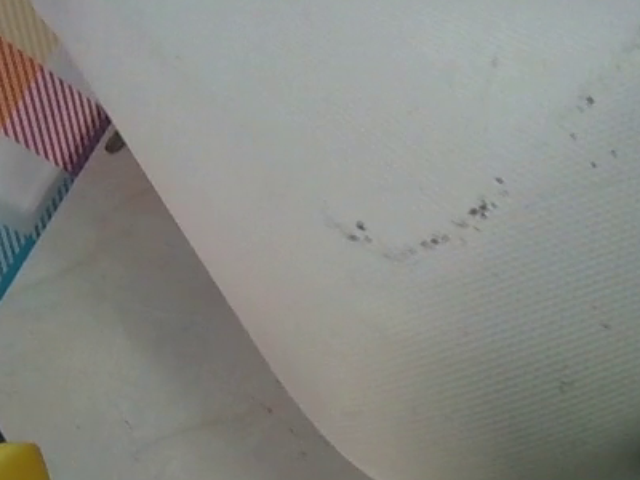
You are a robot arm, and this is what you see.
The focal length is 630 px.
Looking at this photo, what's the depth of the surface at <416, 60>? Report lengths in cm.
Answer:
11.4
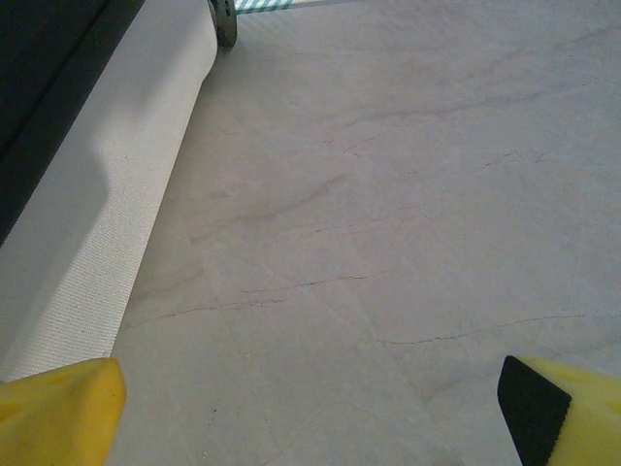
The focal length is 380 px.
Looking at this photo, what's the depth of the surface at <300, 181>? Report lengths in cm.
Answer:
22.6
